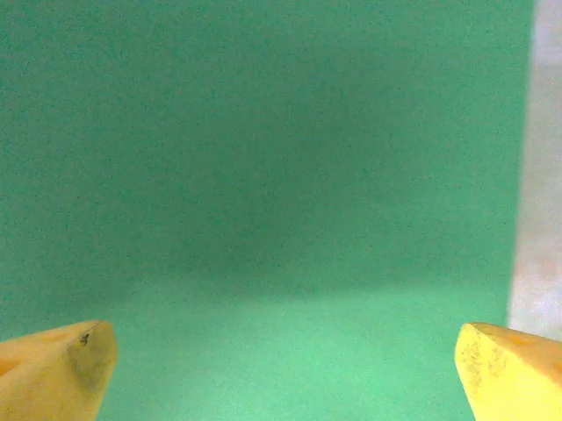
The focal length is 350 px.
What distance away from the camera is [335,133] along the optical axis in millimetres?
110

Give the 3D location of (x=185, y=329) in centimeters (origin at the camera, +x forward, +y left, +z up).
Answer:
(11.5, 3.2, -4.0)

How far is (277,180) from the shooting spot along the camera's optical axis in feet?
0.363

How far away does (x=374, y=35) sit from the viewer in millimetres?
107

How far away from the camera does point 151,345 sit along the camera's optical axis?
0.114m

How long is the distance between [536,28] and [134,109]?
13.1 centimetres

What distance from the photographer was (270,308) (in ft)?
0.383

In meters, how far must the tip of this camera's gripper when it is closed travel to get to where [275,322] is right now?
0.024

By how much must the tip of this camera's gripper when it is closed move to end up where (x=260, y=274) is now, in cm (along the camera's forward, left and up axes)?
(1.9, 0.8, 0.8)

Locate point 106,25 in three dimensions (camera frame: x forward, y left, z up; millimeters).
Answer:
(99, 50, 53)

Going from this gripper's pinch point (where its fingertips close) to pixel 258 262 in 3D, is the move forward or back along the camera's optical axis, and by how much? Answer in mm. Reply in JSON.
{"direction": "forward", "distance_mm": 19}

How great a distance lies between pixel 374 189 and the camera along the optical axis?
114 millimetres

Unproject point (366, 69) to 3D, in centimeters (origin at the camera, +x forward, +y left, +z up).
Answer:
(10.8, -2.7, 4.4)

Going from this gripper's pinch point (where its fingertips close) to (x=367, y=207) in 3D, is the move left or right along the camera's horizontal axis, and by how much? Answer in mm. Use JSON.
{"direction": "right", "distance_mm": 28}

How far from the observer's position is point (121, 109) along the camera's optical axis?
10.2 cm

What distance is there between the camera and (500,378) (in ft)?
0.251

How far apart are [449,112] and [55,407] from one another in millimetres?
133

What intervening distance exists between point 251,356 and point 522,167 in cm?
11.5

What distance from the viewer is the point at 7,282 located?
4.18 inches

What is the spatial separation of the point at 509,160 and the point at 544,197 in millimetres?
20

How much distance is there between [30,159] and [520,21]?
16.0 cm

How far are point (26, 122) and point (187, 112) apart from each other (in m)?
0.047
